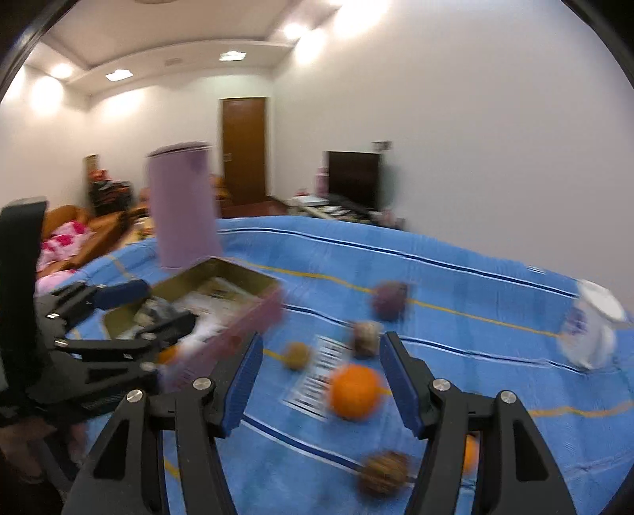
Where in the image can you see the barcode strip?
(317, 376)

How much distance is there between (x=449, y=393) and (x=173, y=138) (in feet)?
15.09

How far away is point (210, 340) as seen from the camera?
0.19 m

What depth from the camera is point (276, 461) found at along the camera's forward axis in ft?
0.45

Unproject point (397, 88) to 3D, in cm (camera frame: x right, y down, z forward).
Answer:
(57.6, -136.5, 134.9)

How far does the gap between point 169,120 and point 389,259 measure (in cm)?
450.4

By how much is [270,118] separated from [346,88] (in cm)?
245.5

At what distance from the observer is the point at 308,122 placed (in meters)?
2.62

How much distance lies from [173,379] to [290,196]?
3638 mm

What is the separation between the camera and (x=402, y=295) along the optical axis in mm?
275

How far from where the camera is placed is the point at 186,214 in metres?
0.36

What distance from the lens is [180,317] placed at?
0.14 meters

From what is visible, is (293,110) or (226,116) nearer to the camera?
(293,110)

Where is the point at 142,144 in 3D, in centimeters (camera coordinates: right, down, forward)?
(-300.0, -216.5, 287.3)

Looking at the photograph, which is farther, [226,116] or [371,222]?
[226,116]

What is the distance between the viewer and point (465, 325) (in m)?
0.27

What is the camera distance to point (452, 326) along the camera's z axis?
10.77 inches

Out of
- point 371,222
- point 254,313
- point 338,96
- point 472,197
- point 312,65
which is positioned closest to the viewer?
point 254,313
